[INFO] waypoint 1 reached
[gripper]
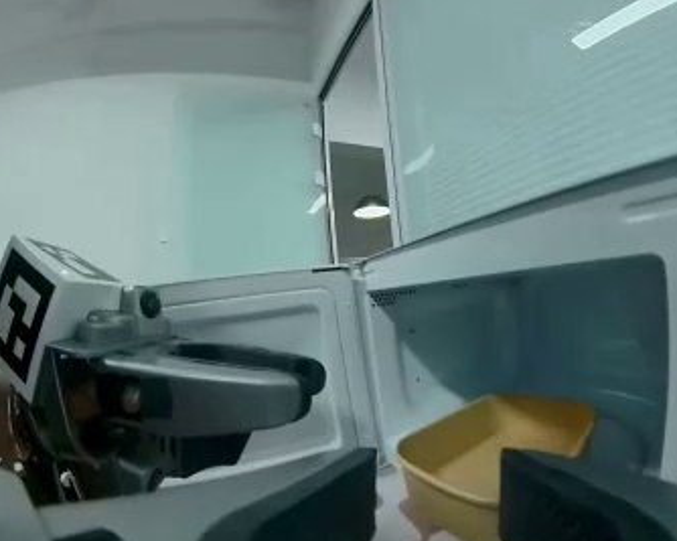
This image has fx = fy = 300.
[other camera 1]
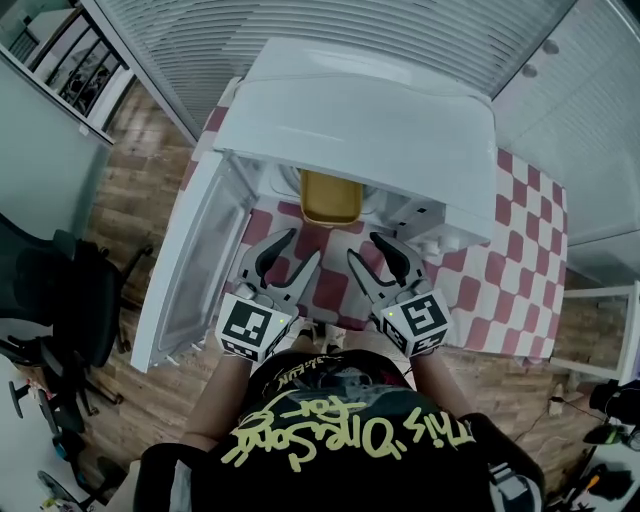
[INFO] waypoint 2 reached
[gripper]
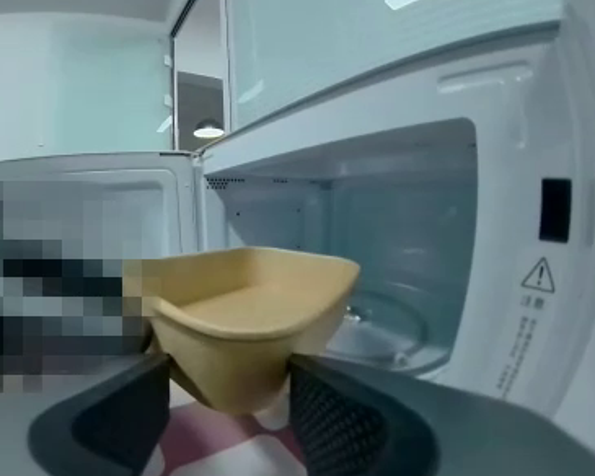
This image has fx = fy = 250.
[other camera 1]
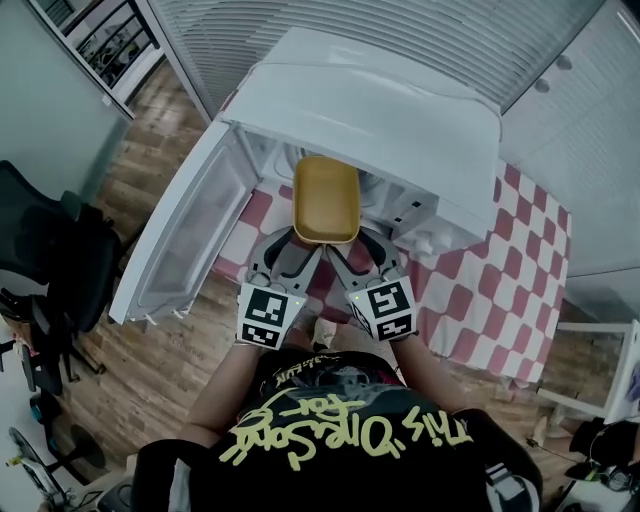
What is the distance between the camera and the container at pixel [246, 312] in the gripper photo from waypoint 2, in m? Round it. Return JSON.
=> {"value_m": 0.15}
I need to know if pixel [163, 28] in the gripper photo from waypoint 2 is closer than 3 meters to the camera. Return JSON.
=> {"value": true}
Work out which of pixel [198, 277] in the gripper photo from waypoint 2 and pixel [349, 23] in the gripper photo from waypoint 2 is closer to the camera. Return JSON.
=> {"value": "pixel [198, 277] in the gripper photo from waypoint 2"}
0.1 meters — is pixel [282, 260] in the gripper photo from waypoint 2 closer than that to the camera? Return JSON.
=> {"value": false}
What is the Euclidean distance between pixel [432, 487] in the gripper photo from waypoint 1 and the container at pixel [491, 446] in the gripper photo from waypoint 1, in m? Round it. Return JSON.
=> {"value_m": 0.12}
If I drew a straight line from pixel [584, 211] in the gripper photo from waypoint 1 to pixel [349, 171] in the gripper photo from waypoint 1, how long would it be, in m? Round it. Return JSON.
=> {"value_m": 2.03}
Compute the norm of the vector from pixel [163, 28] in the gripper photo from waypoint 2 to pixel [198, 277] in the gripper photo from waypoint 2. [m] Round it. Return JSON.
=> {"value_m": 2.47}
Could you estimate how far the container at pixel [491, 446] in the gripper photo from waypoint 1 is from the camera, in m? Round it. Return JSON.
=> {"value_m": 0.23}
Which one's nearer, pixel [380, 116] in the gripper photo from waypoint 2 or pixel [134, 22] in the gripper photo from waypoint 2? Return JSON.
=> {"value": "pixel [380, 116] in the gripper photo from waypoint 2"}
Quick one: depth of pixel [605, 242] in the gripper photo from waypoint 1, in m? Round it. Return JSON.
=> {"value_m": 0.09}
